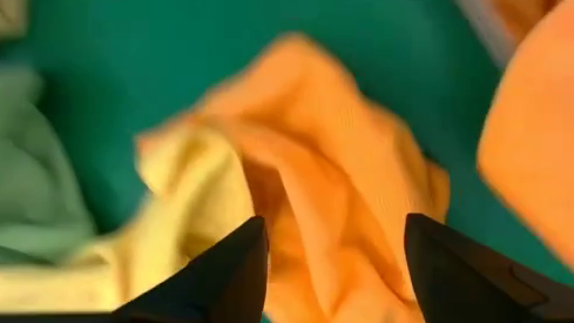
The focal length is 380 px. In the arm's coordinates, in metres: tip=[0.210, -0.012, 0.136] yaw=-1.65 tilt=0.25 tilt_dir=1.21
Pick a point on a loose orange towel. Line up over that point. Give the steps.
Loose orange towel: at (328, 203)
Going straight down, the gripper lands at: (363, 156)
Offset right in the image ~ -0.017 m
Offset up in the image ~ -0.025 m
Image right, in the arm's axes = (cos(yaw), sin(yaw)) = (cos(-1.65), sin(-1.65)) = (-0.079, -0.997)
Image up, in the arm's axes = (-sin(yaw), cos(yaw)) = (0.997, -0.079)
Move = offset right * image right + offset up * image up = -0.017 * (-0.079, -0.997) + (-0.025) * (0.997, -0.079) = (-0.024, 0.019) m
Goal = tip + move = (0.210, -0.012) + (-0.024, 0.019) = (0.186, 0.007) m
Distance to move = sqrt((-0.024)**2 + 0.019**2) = 0.031 m
Already lined up (within 0.02 m)? 0.031 >= 0.02, so no
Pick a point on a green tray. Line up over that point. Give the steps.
Green tray: at (159, 45)
Going straight down, the gripper lands at: (363, 156)
Offset right in the image ~ -0.139 m
Offset up in the image ~ 0.058 m
Image right, in the arm's axes = (cos(yaw), sin(yaw)) = (cos(-1.65), sin(-1.65)) = (-0.079, -0.997)
Image up, in the arm's axes = (-sin(yaw), cos(yaw)) = (0.997, -0.079)
Move = offset right * image right + offset up * image up = -0.139 * (-0.079, -0.997) + 0.058 * (0.997, -0.079) = (0.069, 0.134) m
Goal = tip + move = (0.210, -0.012) + (0.069, 0.134) = (0.279, 0.122) m
Distance to move = sqrt(0.069**2 + 0.134**2) = 0.151 m
Already lined up (within 0.02 m)? 0.151 >= 0.02, so no
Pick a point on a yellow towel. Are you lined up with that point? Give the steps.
Yellow towel: at (177, 199)
Going straight down, the gripper lands at: (363, 156)
Offset right in the image ~ -0.095 m
Offset up in the image ~ -0.024 m
Image right, in the arm's axes = (cos(yaw), sin(yaw)) = (cos(-1.65), sin(-1.65)) = (-0.079, -0.997)
Image up, in the arm's axes = (-sin(yaw), cos(yaw)) = (0.997, -0.079)
Move = offset right * image right + offset up * image up = -0.095 * (-0.079, -0.997) + (-0.024) * (0.997, -0.079) = (-0.016, 0.097) m
Goal = tip + move = (0.210, -0.012) + (-0.016, 0.097) = (0.194, 0.085) m
Distance to move = sqrt((-0.016)**2 + 0.097**2) = 0.098 m
Lined up (within 0.02 m)? 0.098 >= 0.02, so no
